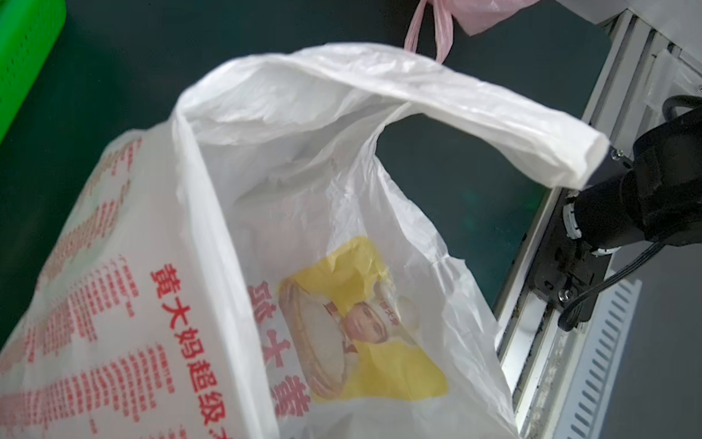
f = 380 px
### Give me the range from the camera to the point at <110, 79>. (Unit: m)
0.327

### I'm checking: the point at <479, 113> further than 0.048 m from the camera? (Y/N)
Y

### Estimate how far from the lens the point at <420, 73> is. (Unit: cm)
11.6

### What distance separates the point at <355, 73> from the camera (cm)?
10.8

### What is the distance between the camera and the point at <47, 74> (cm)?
30.8

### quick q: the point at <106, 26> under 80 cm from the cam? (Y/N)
Y

